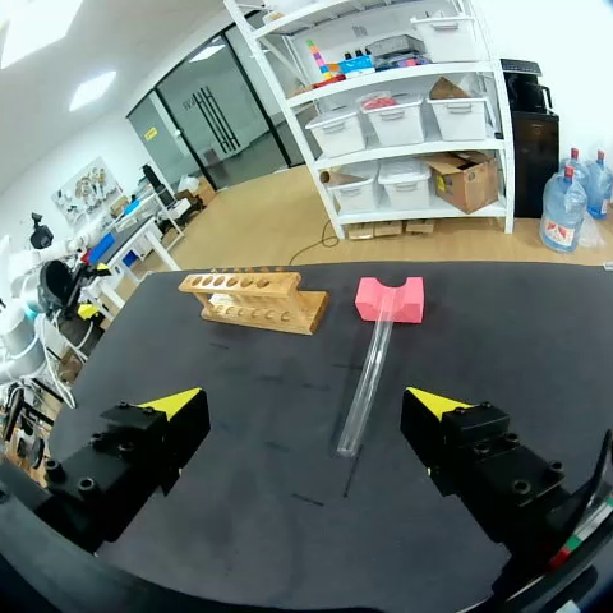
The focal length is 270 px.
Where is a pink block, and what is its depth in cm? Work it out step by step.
Pixel: (409, 296)
Edge pixels: (355, 300), (423, 300)
Apparent span = 423 - 355 = 68 px
Actual span ≈ 8.3 cm
Depth = focal length · actual span / apparent span = 270 · 8.3 / 68 = 33.0 cm
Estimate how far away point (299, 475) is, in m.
0.24
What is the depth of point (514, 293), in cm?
28.3
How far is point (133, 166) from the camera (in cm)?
374.5
